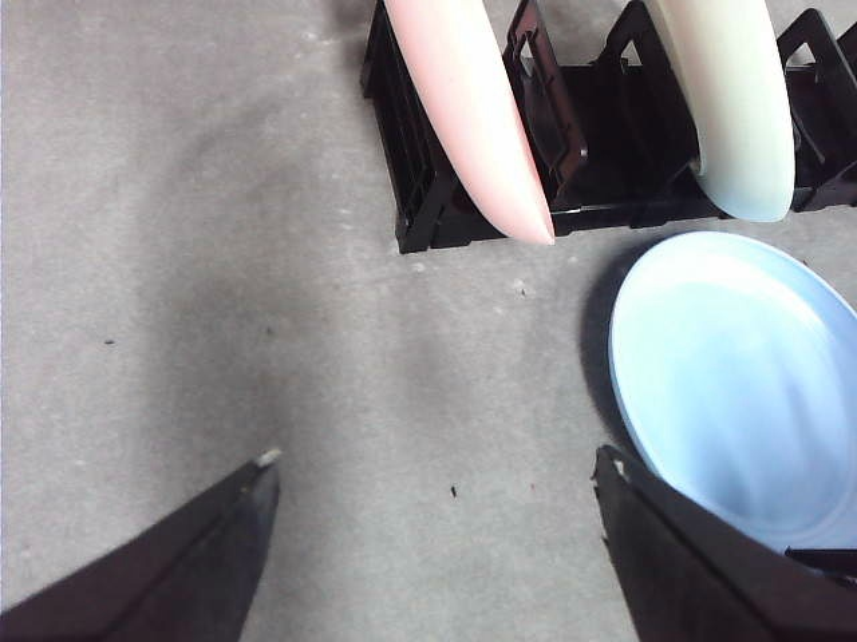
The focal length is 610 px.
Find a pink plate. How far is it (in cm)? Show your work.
Pixel: (469, 109)
Opposite edges: (435, 133), (516, 105)
Span in pixels = sqrt((516 - 435)^2 + (133 - 105)^2) = 86 px
Real span ≈ 3.5 cm
Depth = focal length * real span / span in pixels = 610 * 3.5 / 86 = 24.8 cm
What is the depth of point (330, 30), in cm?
39.3
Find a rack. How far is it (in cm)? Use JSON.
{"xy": [603, 149], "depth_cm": 39.0}
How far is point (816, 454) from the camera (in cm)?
37.3
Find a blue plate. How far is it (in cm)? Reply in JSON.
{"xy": [737, 376], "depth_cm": 37.9}
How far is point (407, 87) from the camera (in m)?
0.305
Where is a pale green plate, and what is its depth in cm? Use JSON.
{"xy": [730, 94], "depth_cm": 26.7}
